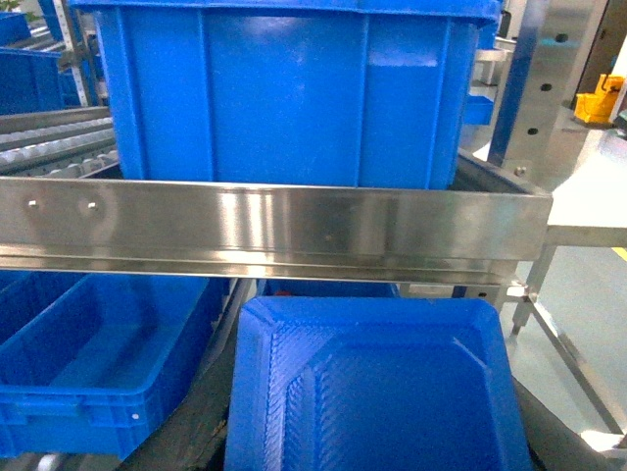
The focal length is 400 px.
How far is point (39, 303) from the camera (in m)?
1.034
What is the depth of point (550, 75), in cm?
44.6
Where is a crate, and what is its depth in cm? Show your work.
Position in the image: (314, 92)
Endpoints: (110, 94), (466, 94)
Span in the image = 466 − 110 = 356 px
Physical span ≈ 31.0 cm
Depth = focal length × physical span / span in the image = 400 × 31.0 / 356 = 34.8 cm
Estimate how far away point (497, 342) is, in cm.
6.8
